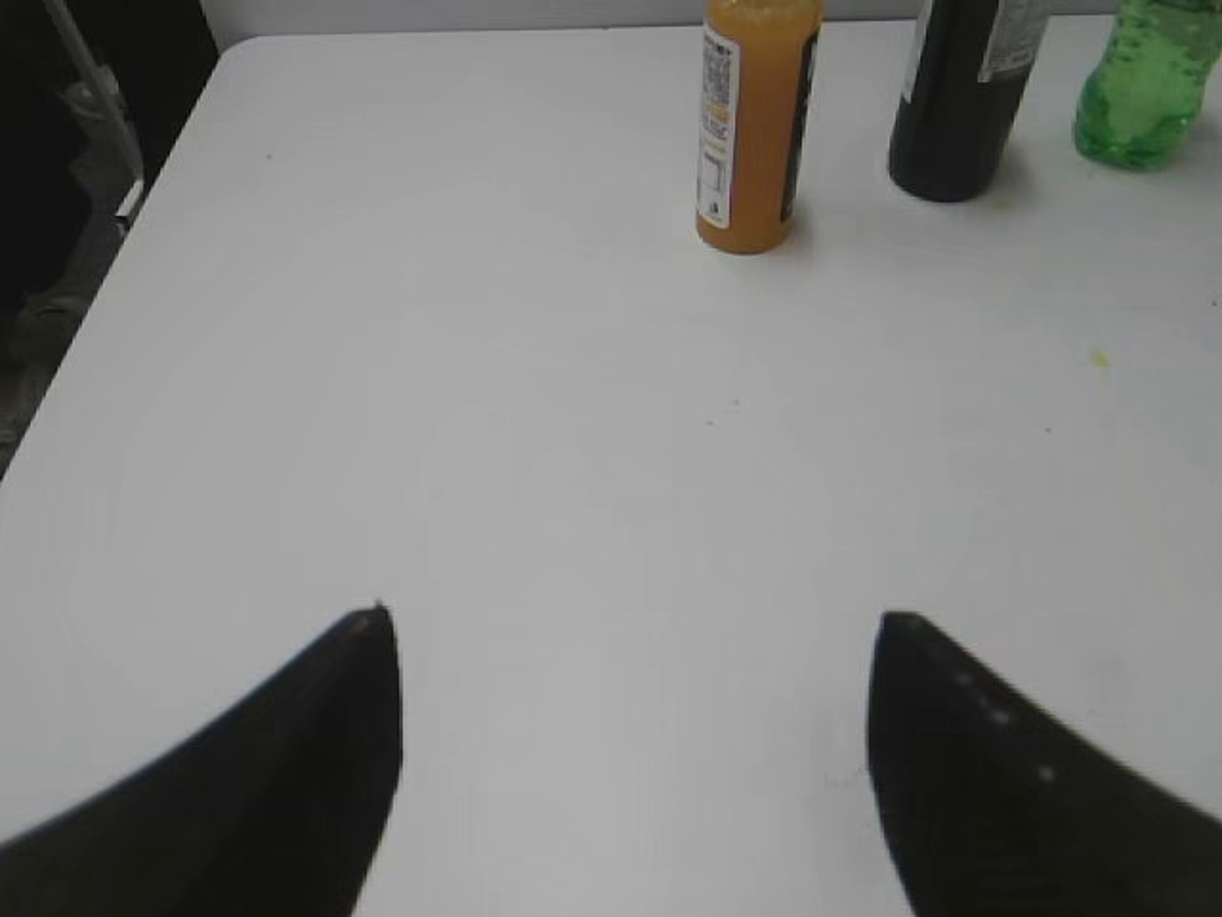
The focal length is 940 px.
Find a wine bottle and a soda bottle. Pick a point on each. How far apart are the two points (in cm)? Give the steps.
Wine bottle: pixel (963, 98), depth ≈ 47.1 cm
Soda bottle: pixel (1146, 86), depth ≈ 50.0 cm
Offset in the image plane ≈ 10.9 cm
Depth offset = 50.0 - 47.1 = 2.9 cm
Distance = √(offset in the image plane² + depth offset²) = √(10.9² + 2.9²) = 11.3 cm
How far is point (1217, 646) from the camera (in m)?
0.350
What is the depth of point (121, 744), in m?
0.338
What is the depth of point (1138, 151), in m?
0.525
